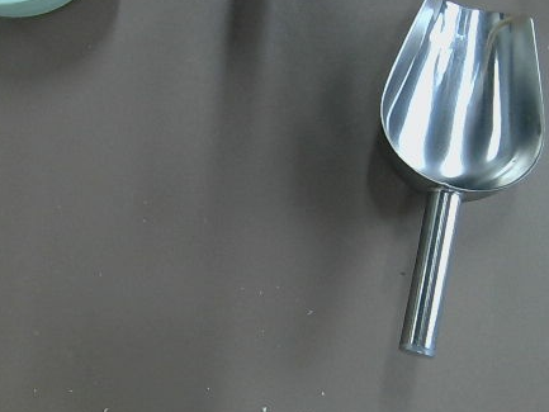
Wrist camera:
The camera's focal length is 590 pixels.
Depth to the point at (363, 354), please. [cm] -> 36.6 centimetres
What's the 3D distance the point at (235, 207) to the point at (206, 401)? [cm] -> 12.2 centimetres
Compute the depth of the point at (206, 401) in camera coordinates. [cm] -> 35.6 centimetres
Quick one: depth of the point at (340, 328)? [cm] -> 36.8 centimetres
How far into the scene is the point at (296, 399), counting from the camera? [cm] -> 35.9 centimetres
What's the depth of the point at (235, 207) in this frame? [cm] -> 37.8 centimetres
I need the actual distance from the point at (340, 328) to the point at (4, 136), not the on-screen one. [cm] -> 25.2 centimetres
